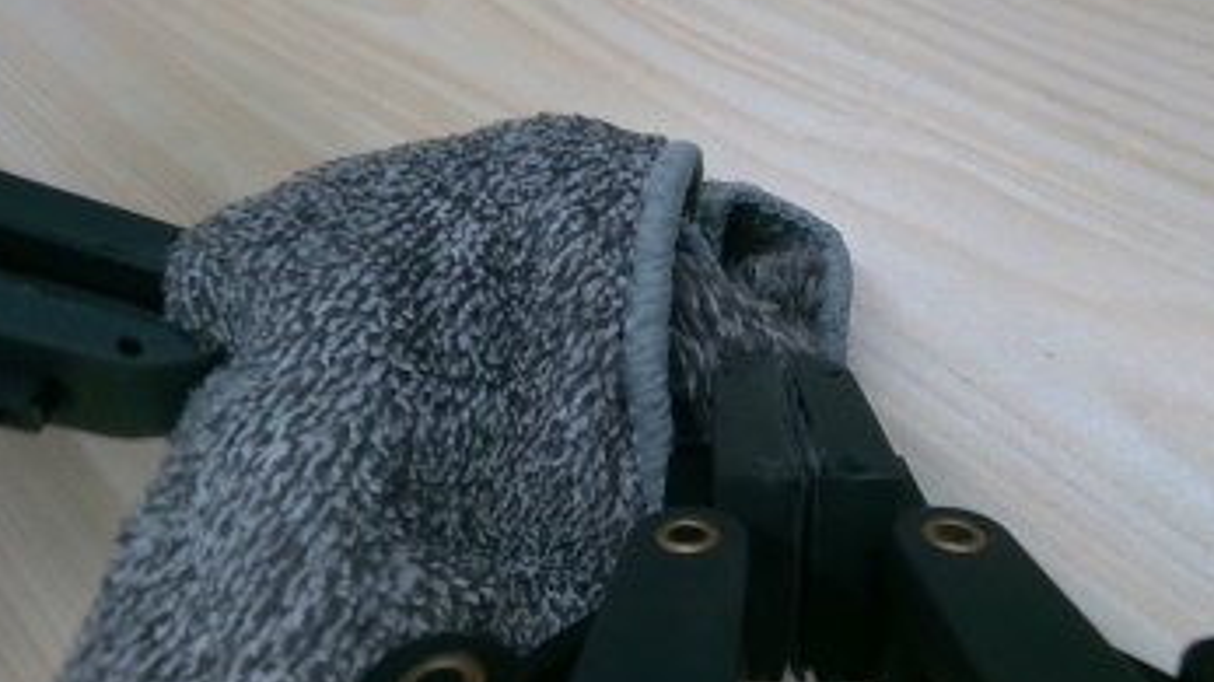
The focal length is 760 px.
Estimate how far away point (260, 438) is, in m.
0.081
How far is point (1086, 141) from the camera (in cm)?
16.2
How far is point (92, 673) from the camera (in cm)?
7.5
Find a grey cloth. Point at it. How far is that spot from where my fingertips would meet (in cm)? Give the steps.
Where the fingertips would meet: at (769, 407), depth: about 11.2 cm
Grey cloth: at (484, 292), depth: about 10.9 cm
Ahead = object depth - fingertip depth = 10.9 - 11.2 = -0.3 cm
Right of the fingertips: about -4.1 cm
Down from the fingertips: about -1.7 cm
Total distance = sqrt(ahead^2 + right^2 + down^2) = sqrt((-0.3)^2 + (-4.1)^2 + (-1.7)^2) = 4.4 cm
